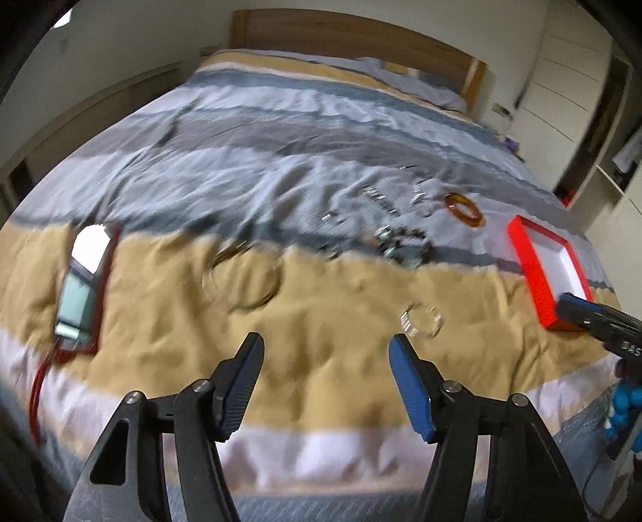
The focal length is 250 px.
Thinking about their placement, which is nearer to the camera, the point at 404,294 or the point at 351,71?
the point at 404,294

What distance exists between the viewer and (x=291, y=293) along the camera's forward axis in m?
0.213

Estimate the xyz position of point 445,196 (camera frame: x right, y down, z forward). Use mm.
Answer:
(203, -131, 372)

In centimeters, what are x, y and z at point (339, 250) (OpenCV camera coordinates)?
(1.4, -2.4, 25.5)

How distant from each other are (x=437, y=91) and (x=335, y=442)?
179.1 cm

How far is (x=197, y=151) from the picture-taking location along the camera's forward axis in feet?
1.090

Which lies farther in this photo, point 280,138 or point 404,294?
point 280,138

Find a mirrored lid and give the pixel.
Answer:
[86,276]

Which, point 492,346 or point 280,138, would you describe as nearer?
point 492,346

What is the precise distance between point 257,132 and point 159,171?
20.2cm

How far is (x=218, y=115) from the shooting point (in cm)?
44.4

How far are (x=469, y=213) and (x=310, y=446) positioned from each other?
40.7cm

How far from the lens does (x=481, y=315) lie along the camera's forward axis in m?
0.231

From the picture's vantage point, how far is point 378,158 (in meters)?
0.406

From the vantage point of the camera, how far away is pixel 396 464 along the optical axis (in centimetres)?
13.4

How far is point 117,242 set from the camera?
0.212 m

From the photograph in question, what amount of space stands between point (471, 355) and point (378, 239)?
0.161 m

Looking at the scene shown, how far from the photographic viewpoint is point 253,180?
0.297 metres
